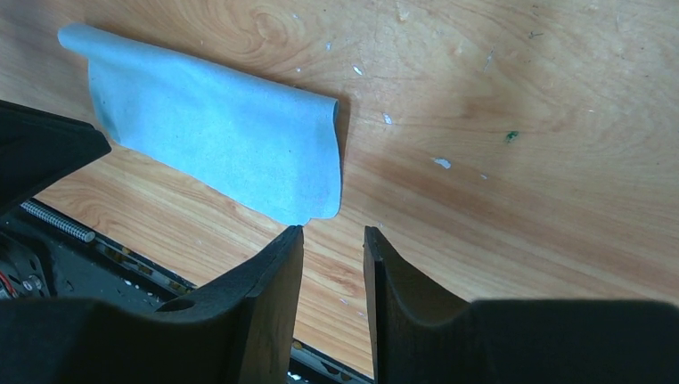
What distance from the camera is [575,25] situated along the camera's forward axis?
4.23 inches

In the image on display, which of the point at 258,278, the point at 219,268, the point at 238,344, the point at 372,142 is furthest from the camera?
the point at 219,268

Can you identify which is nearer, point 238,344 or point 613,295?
point 238,344

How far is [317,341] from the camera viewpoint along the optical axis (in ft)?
0.717

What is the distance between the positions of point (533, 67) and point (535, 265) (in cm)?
7.4

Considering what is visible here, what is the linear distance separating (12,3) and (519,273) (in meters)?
0.282

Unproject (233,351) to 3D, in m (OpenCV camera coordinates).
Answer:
(-0.018, 0.026, 0.064)

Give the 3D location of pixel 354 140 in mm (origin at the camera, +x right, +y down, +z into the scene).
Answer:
(6, -21, 154)

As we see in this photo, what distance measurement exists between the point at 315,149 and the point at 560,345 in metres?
0.132

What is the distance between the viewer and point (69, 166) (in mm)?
190

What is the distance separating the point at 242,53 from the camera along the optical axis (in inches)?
6.22

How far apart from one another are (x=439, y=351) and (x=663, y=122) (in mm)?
112

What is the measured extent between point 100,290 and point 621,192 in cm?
34.4

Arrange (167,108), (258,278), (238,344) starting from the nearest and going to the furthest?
(238,344) → (258,278) → (167,108)

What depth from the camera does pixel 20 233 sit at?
0.317 m

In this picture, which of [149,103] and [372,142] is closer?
[372,142]

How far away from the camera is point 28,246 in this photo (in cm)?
31.1

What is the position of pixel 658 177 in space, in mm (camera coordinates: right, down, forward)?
(99, -4, 115)

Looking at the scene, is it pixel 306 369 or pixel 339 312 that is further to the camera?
pixel 306 369

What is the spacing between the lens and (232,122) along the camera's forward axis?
6.78 inches

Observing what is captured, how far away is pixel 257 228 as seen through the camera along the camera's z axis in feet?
0.653

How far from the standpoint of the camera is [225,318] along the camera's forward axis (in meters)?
0.063

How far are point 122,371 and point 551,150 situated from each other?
13.0 centimetres
